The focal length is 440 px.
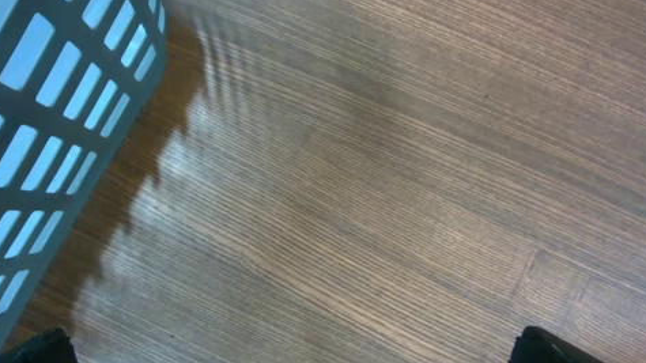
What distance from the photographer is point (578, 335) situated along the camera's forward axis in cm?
28.3

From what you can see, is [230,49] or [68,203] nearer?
[68,203]

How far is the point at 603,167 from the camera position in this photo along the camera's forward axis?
0.299 m

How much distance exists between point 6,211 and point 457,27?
11.24 inches

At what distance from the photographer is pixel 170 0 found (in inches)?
11.89

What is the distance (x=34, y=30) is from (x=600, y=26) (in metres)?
0.337

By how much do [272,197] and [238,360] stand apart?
0.105 metres

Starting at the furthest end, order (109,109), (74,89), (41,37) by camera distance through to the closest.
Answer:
(109,109) > (74,89) > (41,37)

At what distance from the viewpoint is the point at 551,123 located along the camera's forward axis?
30.2cm

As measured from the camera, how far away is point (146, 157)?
0.286 m

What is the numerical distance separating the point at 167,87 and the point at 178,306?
14.5cm

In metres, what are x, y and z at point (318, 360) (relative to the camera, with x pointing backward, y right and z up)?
(-0.273, -0.003, -0.113)

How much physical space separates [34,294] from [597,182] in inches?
14.70

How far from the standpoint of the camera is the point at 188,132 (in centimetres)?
28.9

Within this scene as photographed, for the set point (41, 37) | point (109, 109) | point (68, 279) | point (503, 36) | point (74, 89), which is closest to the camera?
point (41, 37)

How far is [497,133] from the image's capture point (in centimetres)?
29.9

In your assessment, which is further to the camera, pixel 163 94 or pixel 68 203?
pixel 163 94

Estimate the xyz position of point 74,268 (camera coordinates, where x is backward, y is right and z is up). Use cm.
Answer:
(-27.3, -16.1, -5.6)

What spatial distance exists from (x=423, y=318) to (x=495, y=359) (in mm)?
51

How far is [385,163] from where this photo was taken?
11.53 inches

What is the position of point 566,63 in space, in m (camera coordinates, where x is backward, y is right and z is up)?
(-0.309, 0.163, 0.079)

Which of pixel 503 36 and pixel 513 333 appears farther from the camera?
pixel 503 36

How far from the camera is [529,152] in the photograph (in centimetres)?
29.8
